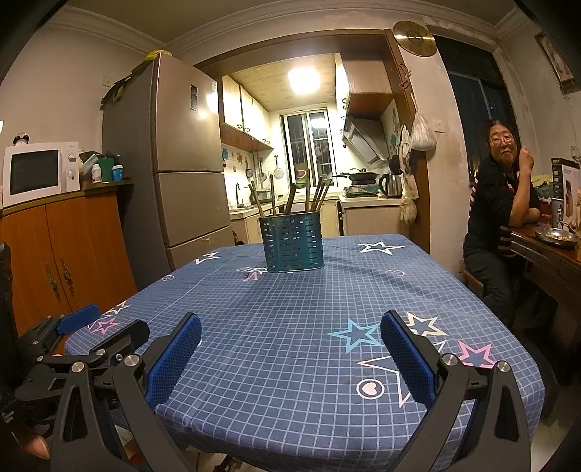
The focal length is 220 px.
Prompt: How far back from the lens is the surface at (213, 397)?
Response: 7.4 in

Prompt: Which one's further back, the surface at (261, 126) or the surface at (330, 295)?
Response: the surface at (261, 126)

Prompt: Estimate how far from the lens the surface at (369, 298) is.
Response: 14.1 in

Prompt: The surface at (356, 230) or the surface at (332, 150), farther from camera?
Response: the surface at (332, 150)

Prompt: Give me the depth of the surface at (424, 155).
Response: 45.1 in

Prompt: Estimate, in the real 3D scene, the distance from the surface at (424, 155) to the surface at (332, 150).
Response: 94.9 in

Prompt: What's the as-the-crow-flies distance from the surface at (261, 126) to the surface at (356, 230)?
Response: 84.1 in

